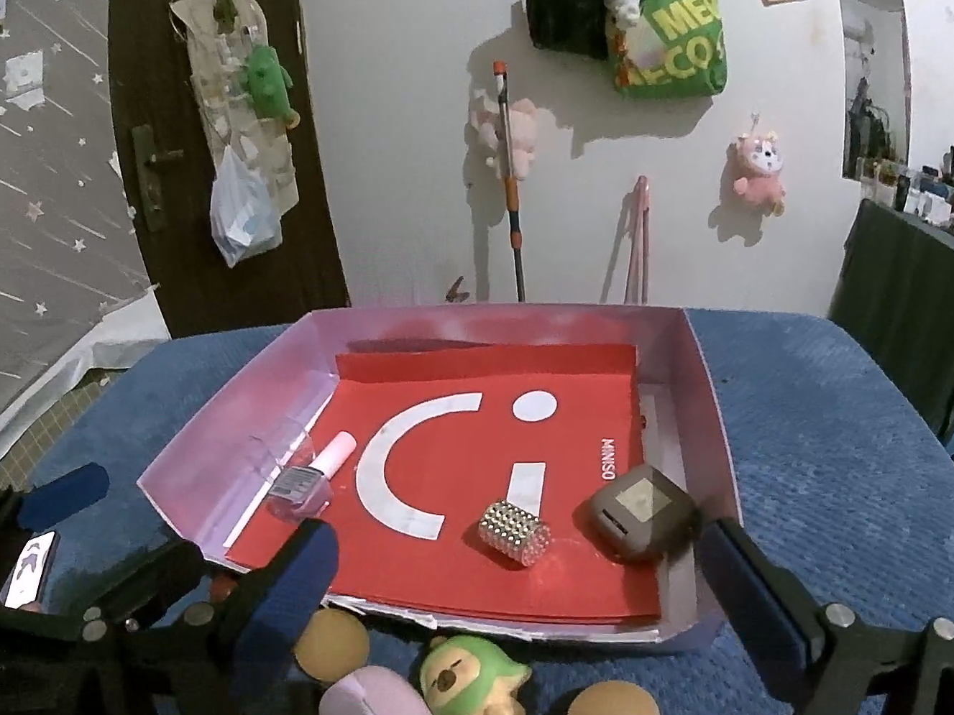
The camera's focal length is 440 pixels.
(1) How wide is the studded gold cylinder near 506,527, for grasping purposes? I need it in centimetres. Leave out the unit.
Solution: 2.4
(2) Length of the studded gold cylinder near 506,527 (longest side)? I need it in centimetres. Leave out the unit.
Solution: 3.7
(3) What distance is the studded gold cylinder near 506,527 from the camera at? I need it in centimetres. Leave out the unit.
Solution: 21.6
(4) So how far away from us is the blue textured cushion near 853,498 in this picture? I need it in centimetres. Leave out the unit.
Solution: 22.0
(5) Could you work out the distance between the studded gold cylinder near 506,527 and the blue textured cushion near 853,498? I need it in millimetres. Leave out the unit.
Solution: 224
